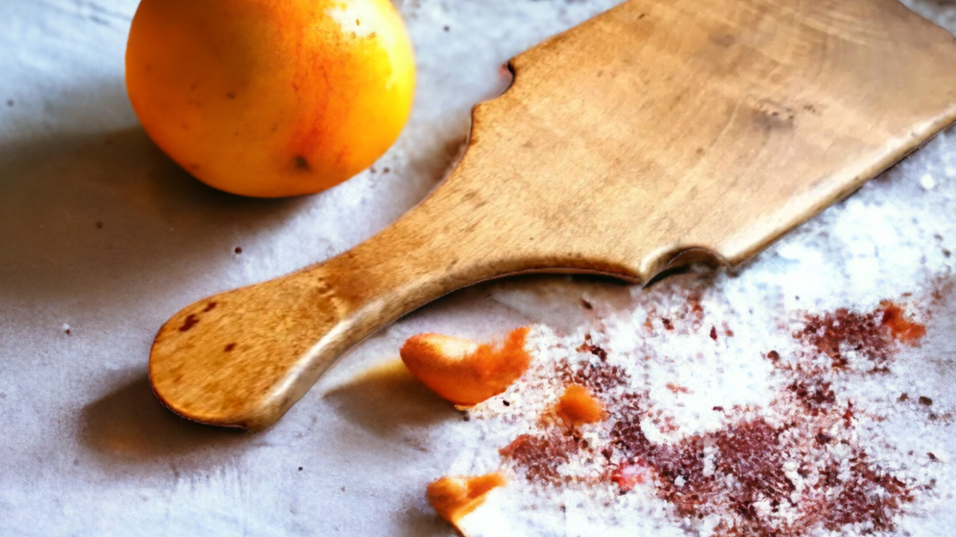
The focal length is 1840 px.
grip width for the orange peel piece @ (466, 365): 0.016 m
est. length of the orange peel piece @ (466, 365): 0.031 m
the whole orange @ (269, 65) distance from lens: 0.461 m
